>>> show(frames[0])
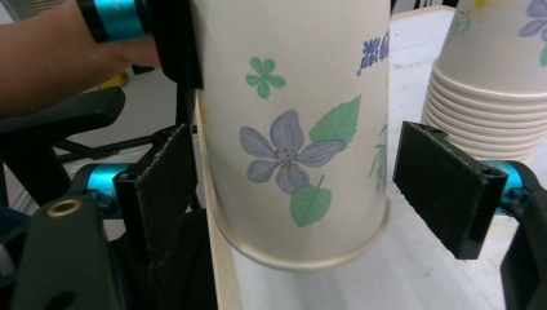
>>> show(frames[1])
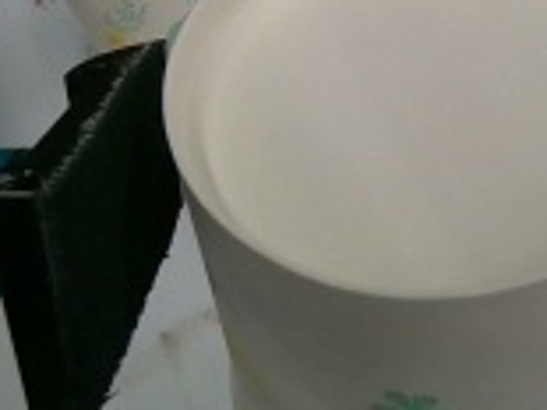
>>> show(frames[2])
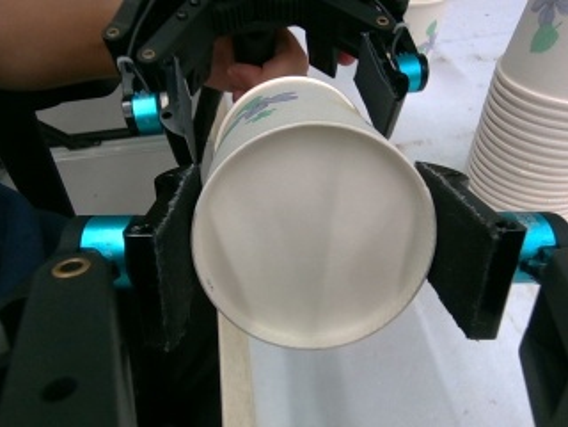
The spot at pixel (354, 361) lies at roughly 199 millimeters from the camera.
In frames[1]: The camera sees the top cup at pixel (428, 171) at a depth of 82 millimeters.
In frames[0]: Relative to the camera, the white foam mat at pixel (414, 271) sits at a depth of 182 millimeters.
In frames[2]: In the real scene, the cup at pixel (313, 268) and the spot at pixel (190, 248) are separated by 28 millimeters, point to point.
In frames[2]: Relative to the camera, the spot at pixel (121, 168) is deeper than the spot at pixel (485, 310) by 1264 millimeters.
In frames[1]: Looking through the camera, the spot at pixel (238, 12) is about 99 millimeters away.
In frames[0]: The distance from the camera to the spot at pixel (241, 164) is 77 millimeters.
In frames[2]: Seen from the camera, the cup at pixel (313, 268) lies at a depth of 87 millimeters.
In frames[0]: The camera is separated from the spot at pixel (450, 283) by 174 millimeters.
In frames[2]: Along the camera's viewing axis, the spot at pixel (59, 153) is 1414 millimeters out.
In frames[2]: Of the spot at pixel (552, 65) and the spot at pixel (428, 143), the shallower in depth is the spot at pixel (552, 65).
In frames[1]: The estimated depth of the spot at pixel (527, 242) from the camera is 76 millimeters.
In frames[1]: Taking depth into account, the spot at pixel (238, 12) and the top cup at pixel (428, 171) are 35 millimeters apart.
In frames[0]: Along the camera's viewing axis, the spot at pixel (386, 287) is 177 millimeters out.
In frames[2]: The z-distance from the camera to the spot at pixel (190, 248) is 87 millimeters.
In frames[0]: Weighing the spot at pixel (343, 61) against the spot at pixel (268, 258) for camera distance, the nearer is the spot at pixel (343, 61).
